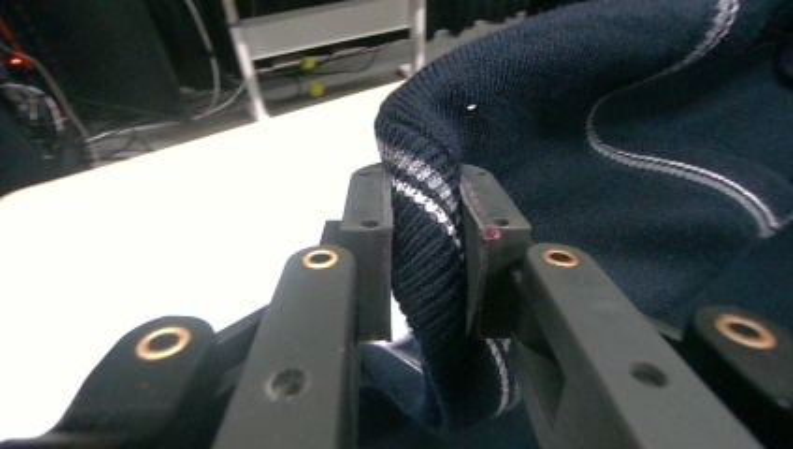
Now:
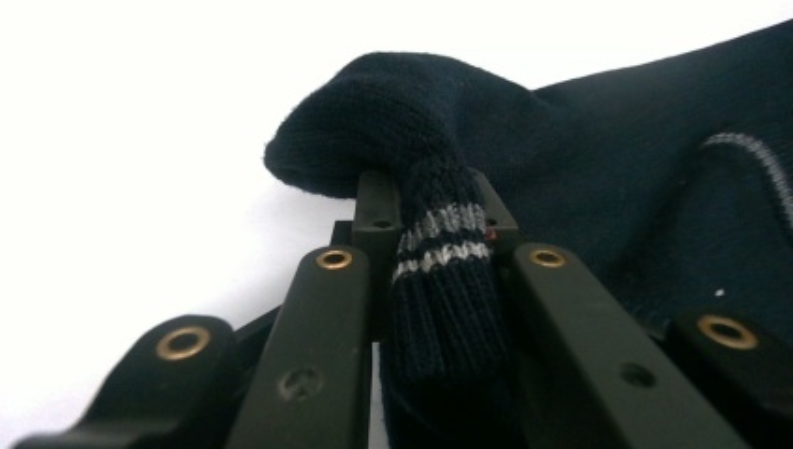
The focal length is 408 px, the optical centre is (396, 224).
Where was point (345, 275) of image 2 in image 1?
on the gripper
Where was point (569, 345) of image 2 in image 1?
on the gripper
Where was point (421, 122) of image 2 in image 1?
moved
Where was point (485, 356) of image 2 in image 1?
moved
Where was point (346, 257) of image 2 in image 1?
on the gripper
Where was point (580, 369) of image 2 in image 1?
on the gripper
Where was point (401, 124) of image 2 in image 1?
moved
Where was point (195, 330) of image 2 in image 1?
on the gripper
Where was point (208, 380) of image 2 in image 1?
on the gripper
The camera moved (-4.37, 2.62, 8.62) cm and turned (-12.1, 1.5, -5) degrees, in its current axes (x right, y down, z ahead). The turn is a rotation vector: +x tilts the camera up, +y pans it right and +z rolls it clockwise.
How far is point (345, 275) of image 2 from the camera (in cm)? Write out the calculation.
Same point in image 1: it moves with the camera, so can't triangulate
Depth by eye ≈ 7.3 cm
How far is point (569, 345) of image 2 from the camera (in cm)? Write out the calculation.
Same point in image 1: it moves with the camera, so can't triangulate
Depth by eye ≈ 5.7 cm
